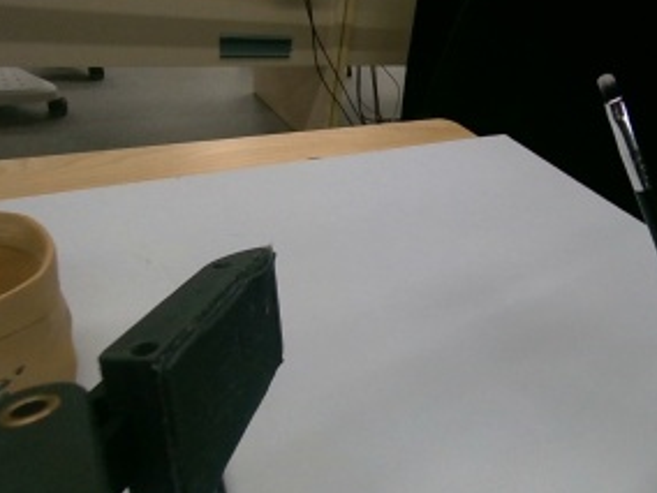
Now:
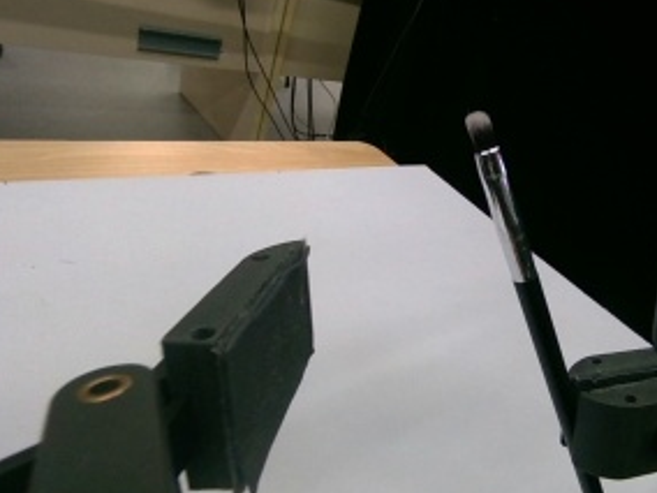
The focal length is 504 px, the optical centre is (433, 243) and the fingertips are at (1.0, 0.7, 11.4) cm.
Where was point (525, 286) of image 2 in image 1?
[645, 195]
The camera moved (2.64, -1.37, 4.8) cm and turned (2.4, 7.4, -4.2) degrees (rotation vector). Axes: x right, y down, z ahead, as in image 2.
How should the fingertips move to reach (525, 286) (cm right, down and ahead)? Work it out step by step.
Match in image 1: (645, 195)
Lens distortion: small
Without the rotation = (645, 195) rotated by (-2.4, -7.4, 4.2) degrees = (574, 230)
Parallax in y = 230 − 286 = -56 px
Pixels from centre = 230 − 243 = -13 px
Depth = (focal length × move down − pixels from centre × move ahead) / parallax = (504 × (-1.37) − (-13) × 4.8) / (-56) = (-690.48 − (-62.4)) / (-56) = -628.08 / (-56) = 11.2 cm
Right of the camera = (x − centre x) × depth / focal length = (525 − 433) × 11.2 / 504 = 2.0 cm
Down from the camera = (y − centre y) × depth / focal length = (286 − 243) × 11.2 / 504 = 1.0 cm
From the fingertips = (right, down, depth) − fingertips = (2.0, 1.0, 11.2) − (1.0, 0.7, 11.4) = (1.0, 0.3, -0.2) cm
Would closing now pinch that exact spot? yes
